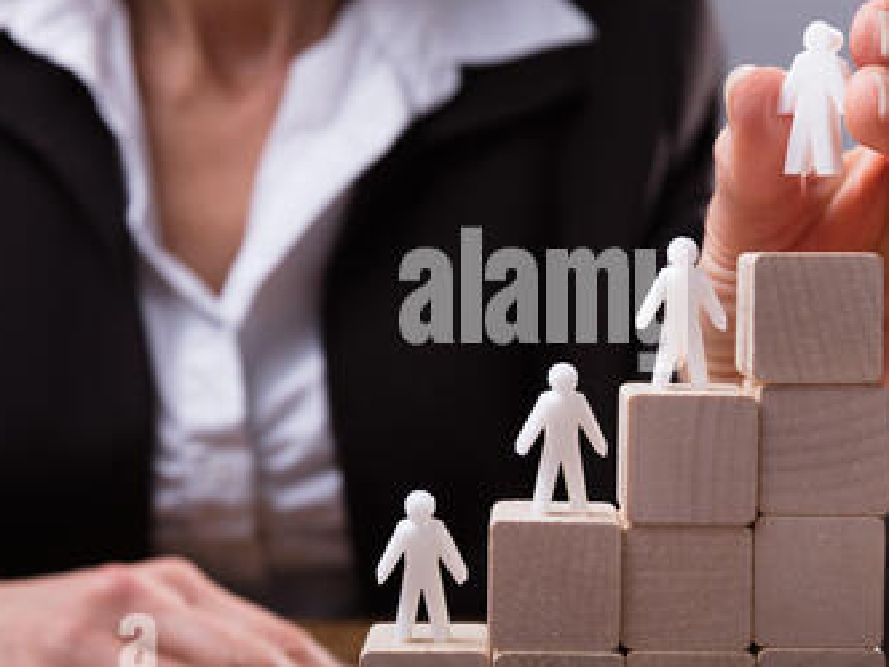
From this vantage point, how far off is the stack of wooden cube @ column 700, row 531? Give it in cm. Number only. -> 45.6
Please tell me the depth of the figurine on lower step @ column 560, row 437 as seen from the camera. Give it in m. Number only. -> 0.481
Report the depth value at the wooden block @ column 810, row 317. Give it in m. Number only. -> 0.460
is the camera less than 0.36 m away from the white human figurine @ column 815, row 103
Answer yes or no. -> no
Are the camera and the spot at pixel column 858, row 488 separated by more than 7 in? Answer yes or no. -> yes
